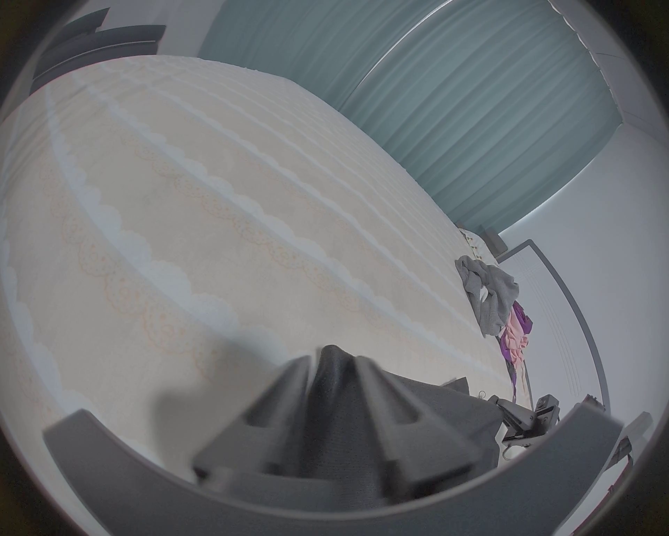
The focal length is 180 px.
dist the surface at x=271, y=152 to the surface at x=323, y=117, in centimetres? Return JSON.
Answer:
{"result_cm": 46.3}
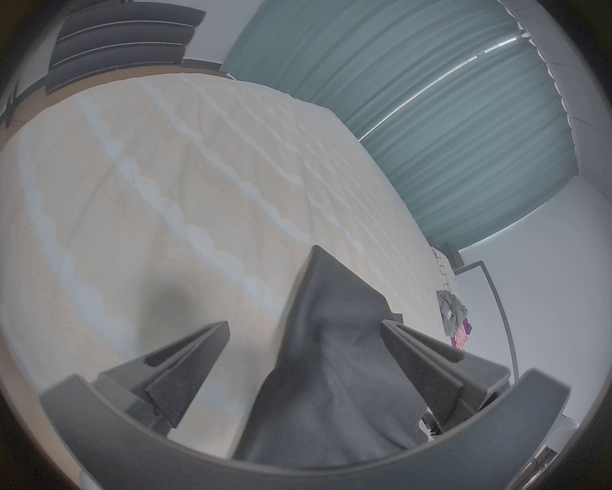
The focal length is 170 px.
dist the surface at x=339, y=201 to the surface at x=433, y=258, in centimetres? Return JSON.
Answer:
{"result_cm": 135.9}
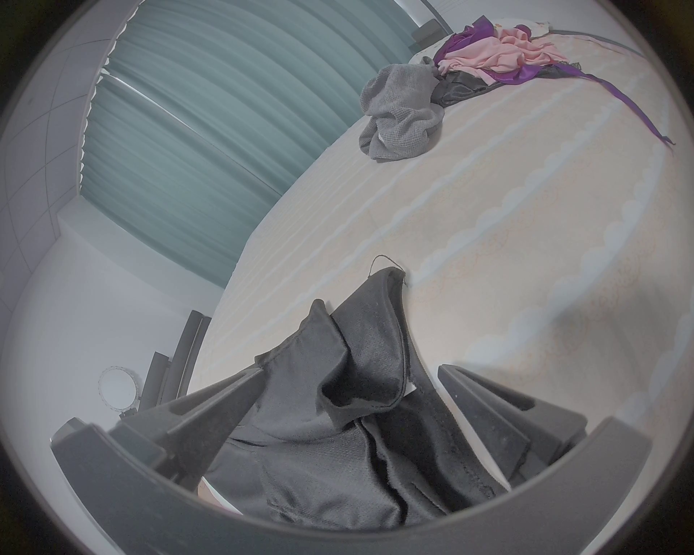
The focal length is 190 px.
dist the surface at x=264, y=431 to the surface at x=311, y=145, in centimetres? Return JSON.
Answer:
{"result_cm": 158.2}
